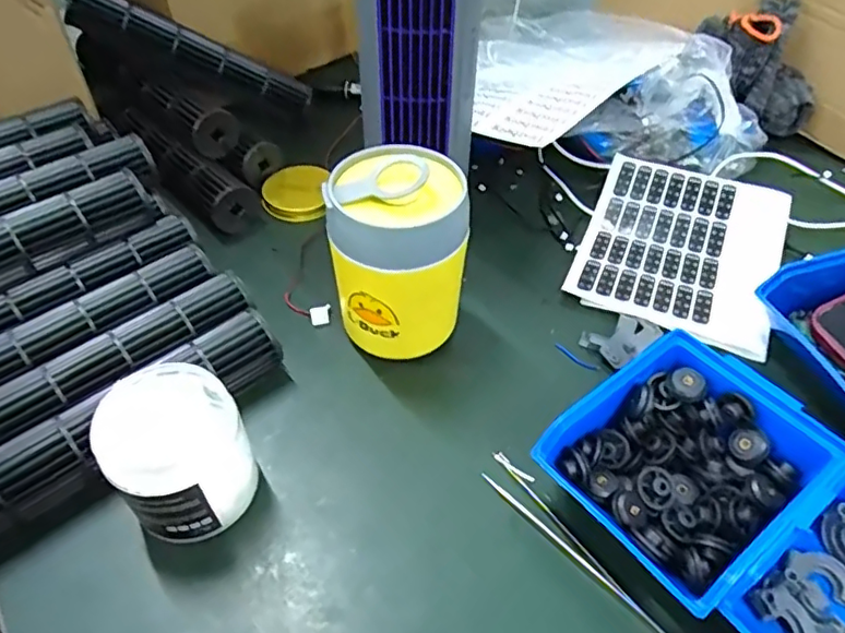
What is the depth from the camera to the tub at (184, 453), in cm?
36.1
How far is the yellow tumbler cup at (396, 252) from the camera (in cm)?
43.0
